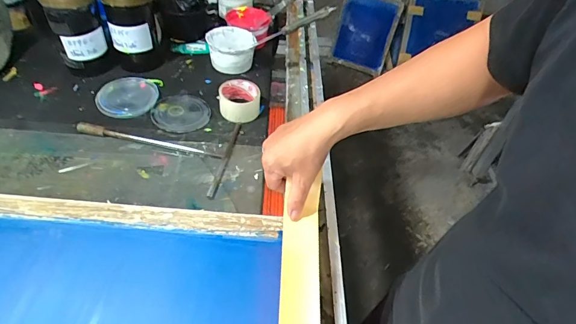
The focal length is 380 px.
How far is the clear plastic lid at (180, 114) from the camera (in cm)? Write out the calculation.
Edges: (150, 115), (211, 112)
True span across the view ≈ 12.6 cm
Span in the image = √((211 - 150)² + (115 - 112)²) = 61 px
Depth = focal length · true span / span in the image = 380 · 12.6 / 61 = 78.5 cm
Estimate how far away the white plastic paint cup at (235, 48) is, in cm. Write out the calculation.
Edges: (205, 40), (257, 41)
True span across the view ≈ 12.4 cm
Span in the image = √((257 - 205)² + (41 - 40)²) = 52 px
Depth = focal length · true span / span in the image = 380 · 12.4 / 52 = 90.6 cm
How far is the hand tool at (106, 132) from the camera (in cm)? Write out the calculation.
Edges: (75, 128), (221, 155)
True span across the view ≈ 28.0 cm
Span in the image = √((221 - 75)² + (155 - 128)²) = 148 px
Depth = focal length · true span / span in the image = 380 · 28.0 / 148 = 71.9 cm
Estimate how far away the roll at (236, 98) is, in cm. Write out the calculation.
Edges: (239, 79), (239, 123)
True span across the view ≈ 9.4 cm
Span in the image = 123 - 79 = 44 px
Depth = focal length · true span / span in the image = 380 · 9.4 / 44 = 81.2 cm
